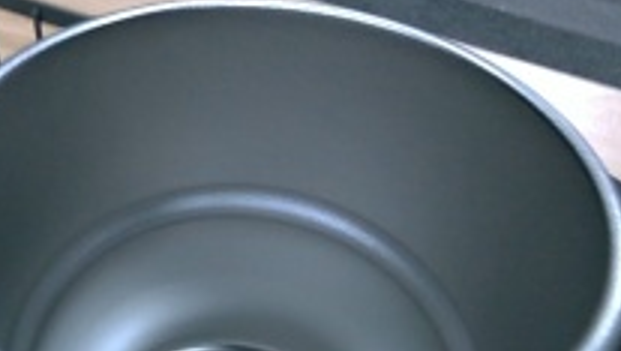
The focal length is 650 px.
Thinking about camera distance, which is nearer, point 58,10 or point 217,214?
point 217,214

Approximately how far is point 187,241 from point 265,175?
0.02m

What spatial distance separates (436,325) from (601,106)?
34.4cm

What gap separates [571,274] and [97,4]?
389 millimetres

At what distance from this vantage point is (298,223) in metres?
0.12

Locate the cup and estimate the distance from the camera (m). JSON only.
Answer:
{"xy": [268, 244], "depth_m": 0.121}

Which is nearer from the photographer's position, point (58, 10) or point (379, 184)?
point (379, 184)

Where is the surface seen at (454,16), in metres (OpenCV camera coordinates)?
(0.342, -0.391, 1.668)

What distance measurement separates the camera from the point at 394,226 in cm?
11.1

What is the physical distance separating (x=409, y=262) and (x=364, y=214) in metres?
0.01

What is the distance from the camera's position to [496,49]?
5.251 ft

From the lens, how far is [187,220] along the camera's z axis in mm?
117

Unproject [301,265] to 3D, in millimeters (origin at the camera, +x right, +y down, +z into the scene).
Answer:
(-2, 16, 121)

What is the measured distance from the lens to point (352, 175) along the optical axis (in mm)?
111

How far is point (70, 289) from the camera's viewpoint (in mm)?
102

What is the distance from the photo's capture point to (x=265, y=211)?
0.392 ft

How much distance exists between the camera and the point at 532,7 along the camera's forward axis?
1735 mm
